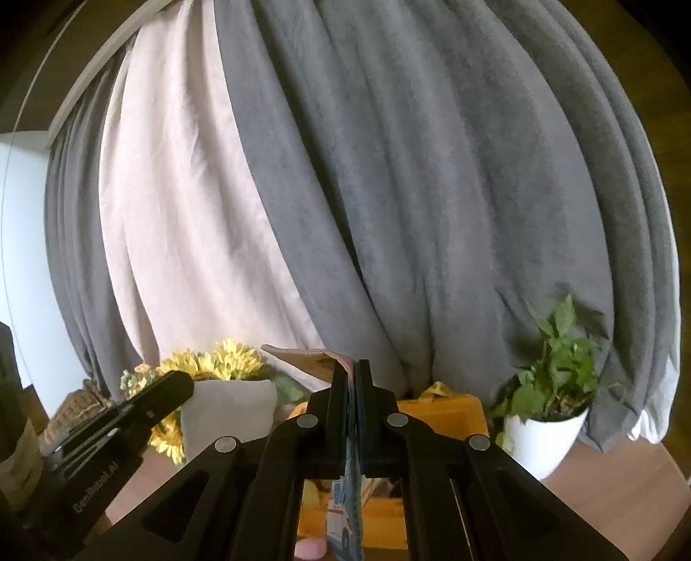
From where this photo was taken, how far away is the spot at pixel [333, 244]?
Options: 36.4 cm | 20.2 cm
36.4 cm
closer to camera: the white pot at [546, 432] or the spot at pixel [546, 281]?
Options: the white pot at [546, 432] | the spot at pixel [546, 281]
the white pot at [546, 432]
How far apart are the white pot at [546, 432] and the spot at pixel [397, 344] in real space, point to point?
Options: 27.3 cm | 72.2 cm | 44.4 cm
27.3 cm
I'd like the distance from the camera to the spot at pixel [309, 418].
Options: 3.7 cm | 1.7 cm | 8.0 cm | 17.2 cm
8.0 cm
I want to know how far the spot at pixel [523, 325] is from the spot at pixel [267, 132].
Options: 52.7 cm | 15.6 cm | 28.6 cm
52.7 cm
